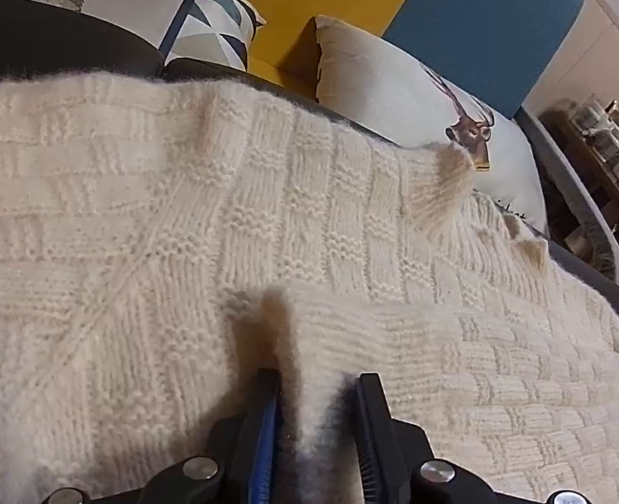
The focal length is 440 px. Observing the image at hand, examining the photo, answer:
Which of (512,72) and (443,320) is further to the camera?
(512,72)

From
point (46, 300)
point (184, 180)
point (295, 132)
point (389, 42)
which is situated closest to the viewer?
point (46, 300)

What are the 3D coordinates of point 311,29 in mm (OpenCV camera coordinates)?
(3, -378, 689)

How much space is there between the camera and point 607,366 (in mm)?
250

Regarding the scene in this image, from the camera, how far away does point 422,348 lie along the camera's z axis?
0.149 m

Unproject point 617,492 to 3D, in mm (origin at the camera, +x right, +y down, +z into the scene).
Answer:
(163, 126, 167)

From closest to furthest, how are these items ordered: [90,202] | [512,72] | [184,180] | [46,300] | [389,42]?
[46,300], [90,202], [184,180], [389,42], [512,72]

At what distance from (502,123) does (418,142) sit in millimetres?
273

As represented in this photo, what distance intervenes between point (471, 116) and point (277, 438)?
69.7cm

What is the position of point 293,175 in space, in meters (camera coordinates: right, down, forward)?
(-0.006, -0.030, 0.175)

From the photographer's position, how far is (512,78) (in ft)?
2.653

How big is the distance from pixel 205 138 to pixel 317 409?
0.107m

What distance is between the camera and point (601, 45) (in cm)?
102.8

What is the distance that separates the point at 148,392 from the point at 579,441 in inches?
7.78

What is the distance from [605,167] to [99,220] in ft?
4.377

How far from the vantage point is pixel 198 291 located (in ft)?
0.408

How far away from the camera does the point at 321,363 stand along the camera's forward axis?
11.2cm

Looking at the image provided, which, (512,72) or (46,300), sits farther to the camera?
(512,72)

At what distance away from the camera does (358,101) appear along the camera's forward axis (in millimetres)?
586

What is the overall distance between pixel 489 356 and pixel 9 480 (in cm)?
17.3

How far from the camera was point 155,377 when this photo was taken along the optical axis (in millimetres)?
101

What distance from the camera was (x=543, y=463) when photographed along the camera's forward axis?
0.153 meters

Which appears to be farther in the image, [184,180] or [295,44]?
[295,44]
